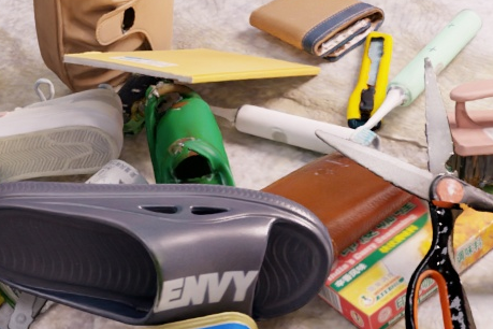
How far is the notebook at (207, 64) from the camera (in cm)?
90.9
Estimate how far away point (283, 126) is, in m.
0.88
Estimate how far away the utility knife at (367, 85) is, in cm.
90.7
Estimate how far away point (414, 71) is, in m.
0.85
